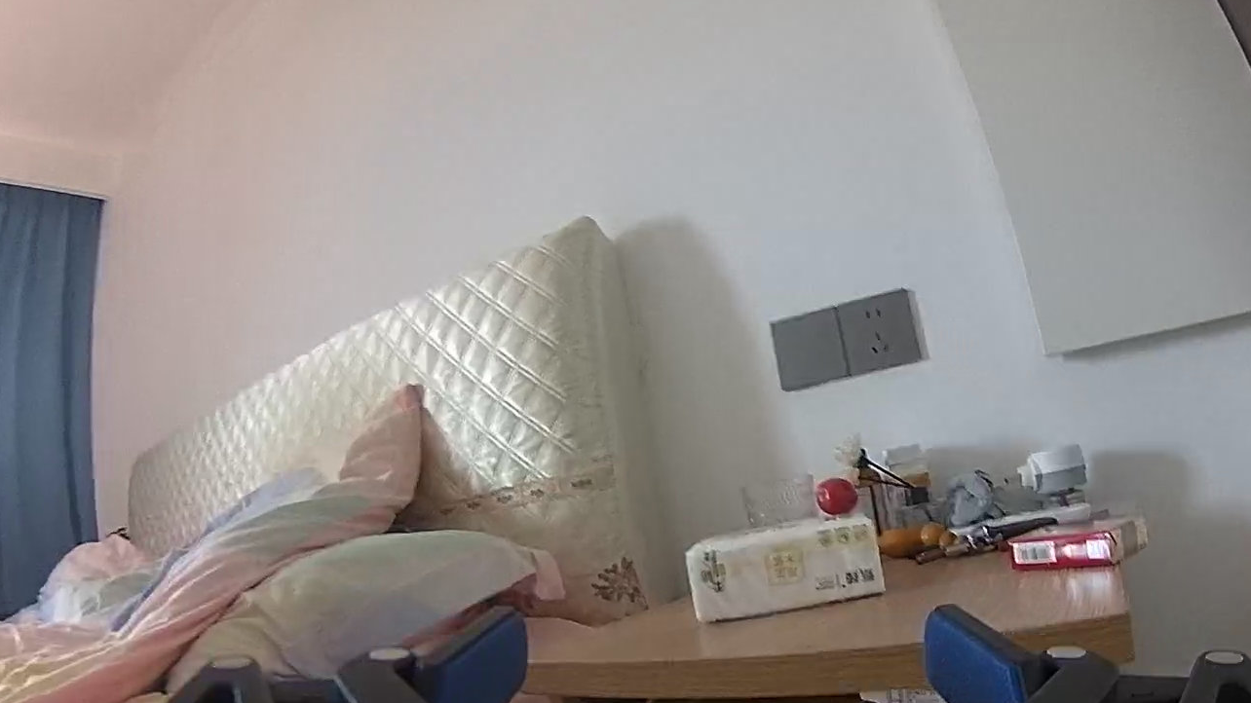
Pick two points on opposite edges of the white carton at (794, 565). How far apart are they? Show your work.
Real size: about 13.3 cm
Edges: (690, 584), (878, 550)
Size in the image = sqrt((878 - 690)^2 + (584 - 550)^2) = 191 px
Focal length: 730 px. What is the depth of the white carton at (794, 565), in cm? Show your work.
Depth = focal length * real size / size in the image = 730 * 13.3 / 191 = 50.8 cm
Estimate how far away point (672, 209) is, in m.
0.928
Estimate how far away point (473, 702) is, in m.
0.106
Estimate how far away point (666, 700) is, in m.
0.494
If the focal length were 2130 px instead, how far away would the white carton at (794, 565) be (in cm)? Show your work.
Depth = focal length * real size / size in the image = 2130 * 13.3 / 191 = 148.3 cm
